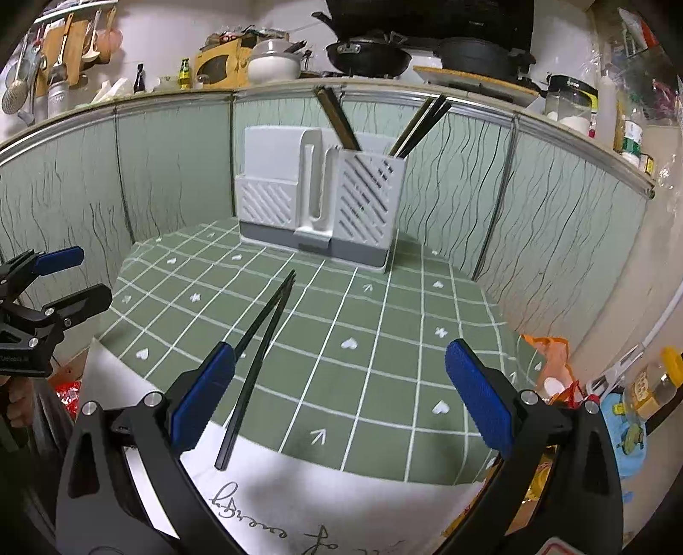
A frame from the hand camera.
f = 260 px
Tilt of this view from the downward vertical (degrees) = 55
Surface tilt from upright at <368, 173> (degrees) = 0
